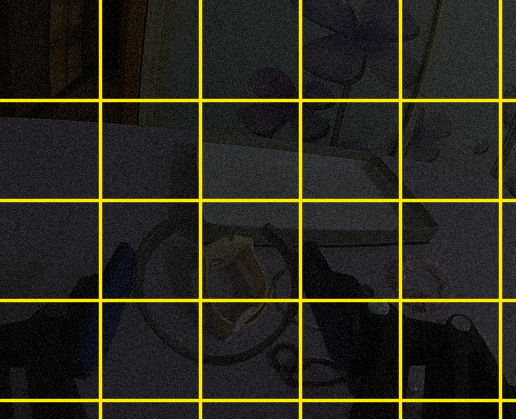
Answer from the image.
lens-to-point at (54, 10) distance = 170.8 cm
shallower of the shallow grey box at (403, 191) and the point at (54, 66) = the shallow grey box at (403, 191)
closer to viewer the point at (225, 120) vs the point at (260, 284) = the point at (260, 284)
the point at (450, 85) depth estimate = 88.3 cm
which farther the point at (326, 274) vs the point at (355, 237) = the point at (355, 237)
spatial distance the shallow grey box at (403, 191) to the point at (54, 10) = 280.2 cm
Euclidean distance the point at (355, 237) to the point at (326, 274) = 23.3 cm
